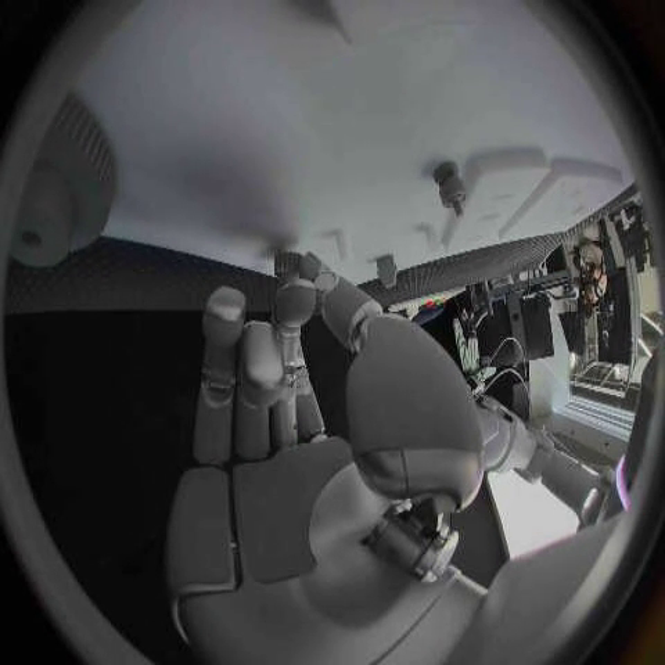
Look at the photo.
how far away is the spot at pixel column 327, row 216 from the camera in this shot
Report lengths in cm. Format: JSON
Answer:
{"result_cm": 10.1}
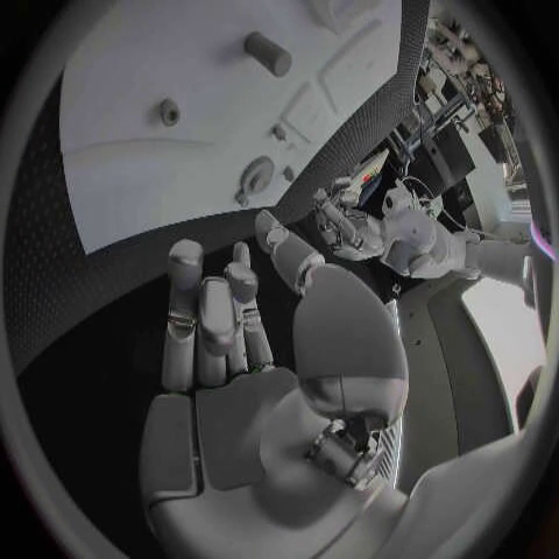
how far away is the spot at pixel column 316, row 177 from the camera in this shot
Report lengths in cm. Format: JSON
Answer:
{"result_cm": 41.4}
